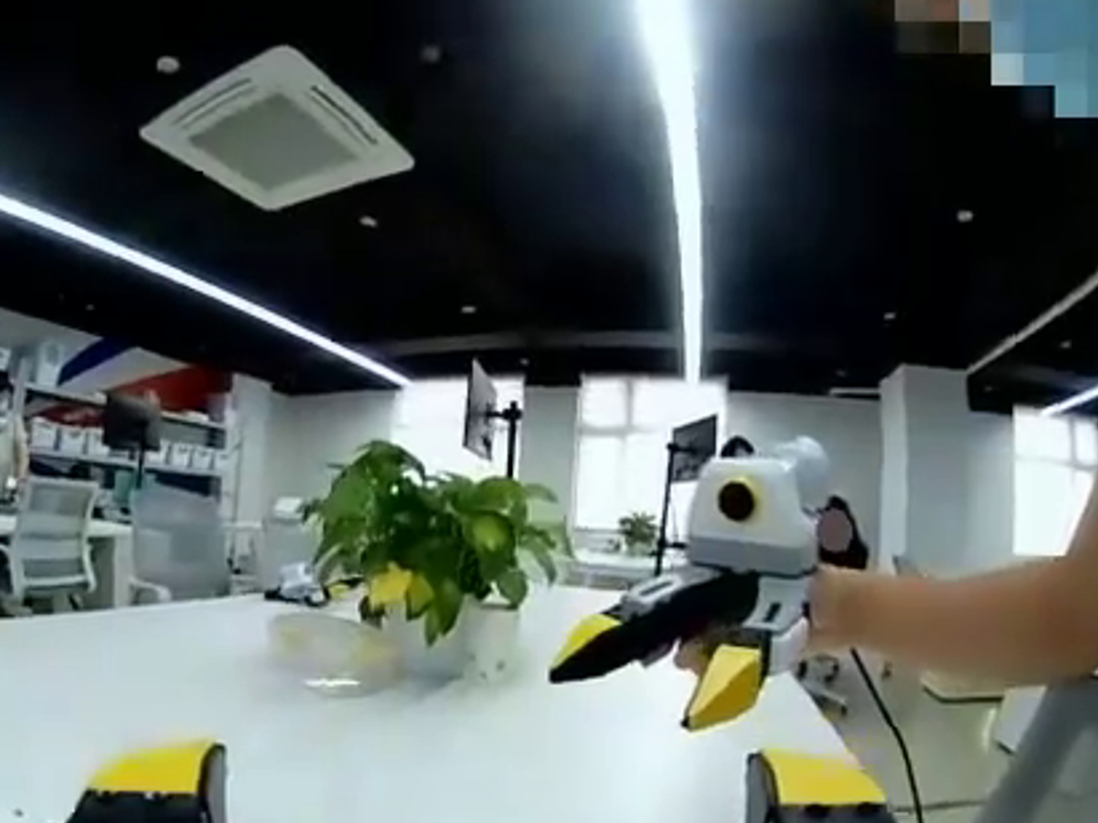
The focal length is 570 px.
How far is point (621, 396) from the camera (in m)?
5.856
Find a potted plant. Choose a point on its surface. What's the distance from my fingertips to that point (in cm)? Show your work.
Where the fingertips would meet: pixel (483, 710), depth: about 12.4 cm
Potted plant: pixel (439, 549), depth: about 71.5 cm
Ahead = object depth - fingertip depth = 71.5 - 12.4 = 59.1 cm
Right of the fingertips: about -6.8 cm
Down from the fingertips: about 2.1 cm
Total distance = sqrt(ahead^2 + right^2 + down^2) = sqrt(59.1^2 + (-6.8)^2 + 2.1^2) = 59.5 cm
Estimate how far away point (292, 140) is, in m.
2.081
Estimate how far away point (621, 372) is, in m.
5.848
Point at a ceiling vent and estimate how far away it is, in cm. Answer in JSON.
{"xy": [273, 129], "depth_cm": 198.2}
